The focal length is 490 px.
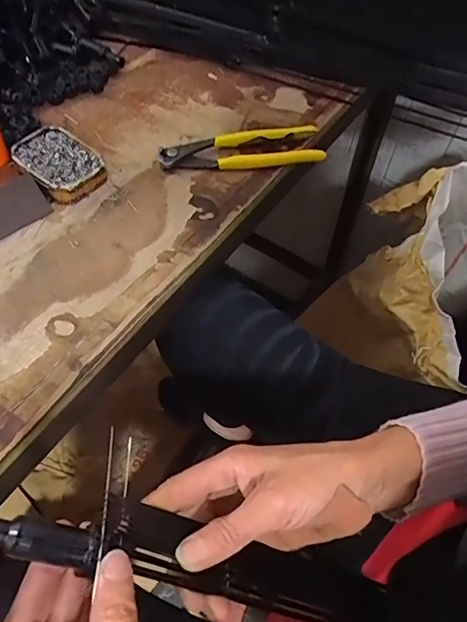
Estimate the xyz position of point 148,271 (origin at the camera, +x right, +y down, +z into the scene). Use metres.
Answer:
(-0.073, -0.034, 0.419)

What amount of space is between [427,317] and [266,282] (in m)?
0.724

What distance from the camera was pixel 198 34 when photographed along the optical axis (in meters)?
0.577

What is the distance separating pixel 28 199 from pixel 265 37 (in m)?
0.337

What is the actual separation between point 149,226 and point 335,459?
267 mm

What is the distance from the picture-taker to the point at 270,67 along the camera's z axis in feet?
1.800

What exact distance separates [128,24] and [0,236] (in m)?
0.326

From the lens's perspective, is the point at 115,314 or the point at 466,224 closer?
the point at 115,314

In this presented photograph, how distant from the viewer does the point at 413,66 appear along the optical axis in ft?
1.796

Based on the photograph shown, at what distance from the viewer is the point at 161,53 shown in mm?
585

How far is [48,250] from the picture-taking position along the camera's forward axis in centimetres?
42.9

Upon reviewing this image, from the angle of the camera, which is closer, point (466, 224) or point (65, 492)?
point (466, 224)

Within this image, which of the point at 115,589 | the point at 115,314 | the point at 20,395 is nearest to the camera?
the point at 115,589

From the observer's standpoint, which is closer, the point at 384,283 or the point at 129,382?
the point at 384,283

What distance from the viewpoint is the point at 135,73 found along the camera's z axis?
1.857 ft

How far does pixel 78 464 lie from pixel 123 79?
77.4 centimetres

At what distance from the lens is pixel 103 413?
3.509ft

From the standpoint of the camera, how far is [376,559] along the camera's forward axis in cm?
43.3

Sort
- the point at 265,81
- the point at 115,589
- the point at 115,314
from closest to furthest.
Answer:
1. the point at 115,589
2. the point at 115,314
3. the point at 265,81

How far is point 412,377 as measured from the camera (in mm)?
589

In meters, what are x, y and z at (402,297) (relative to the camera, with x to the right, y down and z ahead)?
(0.190, -0.016, 0.546)

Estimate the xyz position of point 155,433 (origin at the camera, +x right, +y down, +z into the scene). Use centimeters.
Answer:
(-17.3, 26.9, 106.9)

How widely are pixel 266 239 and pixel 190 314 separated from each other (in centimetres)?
70.9
